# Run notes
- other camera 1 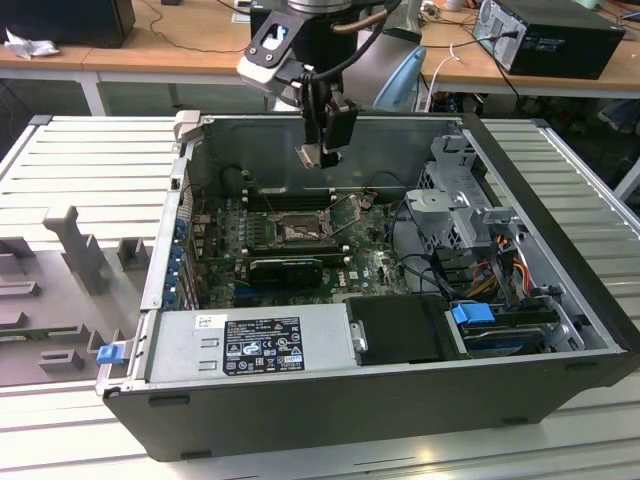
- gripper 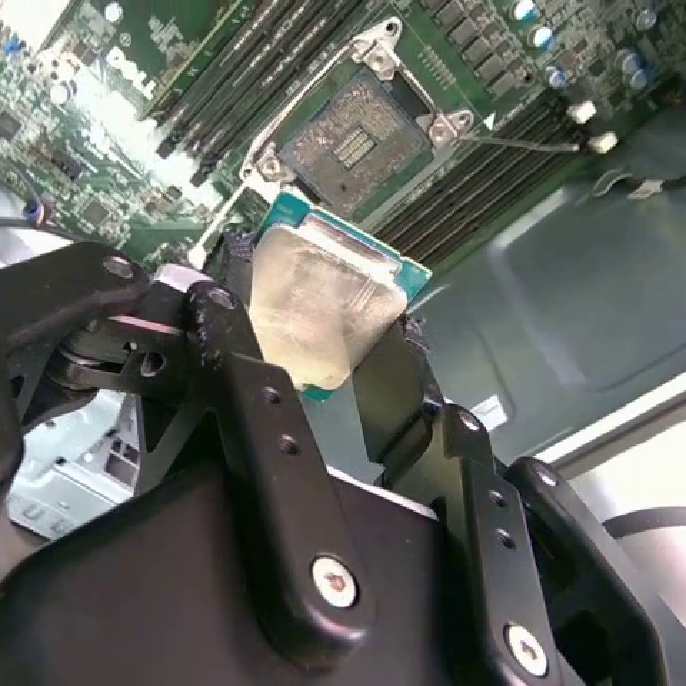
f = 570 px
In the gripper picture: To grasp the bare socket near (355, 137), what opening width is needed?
About 6 centimetres
